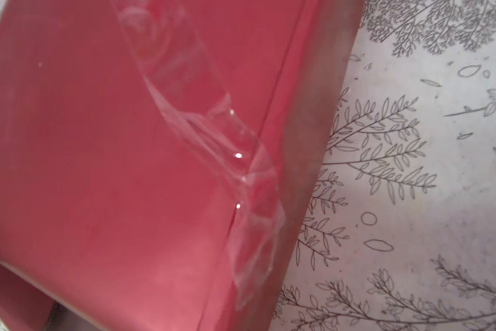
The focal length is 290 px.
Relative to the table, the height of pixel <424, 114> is zero inches.
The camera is six inches above the table.
